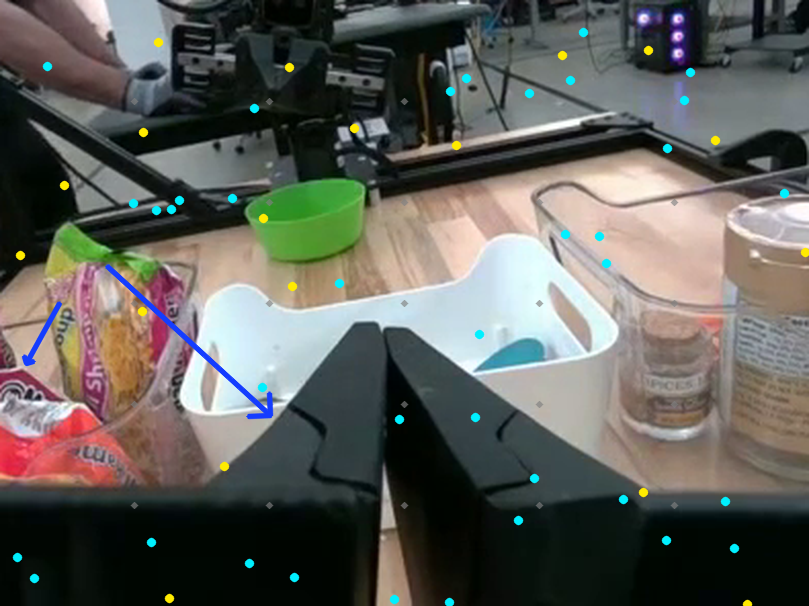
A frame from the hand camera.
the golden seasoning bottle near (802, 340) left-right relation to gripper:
right
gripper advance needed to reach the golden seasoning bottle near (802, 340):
13.7 centimeters
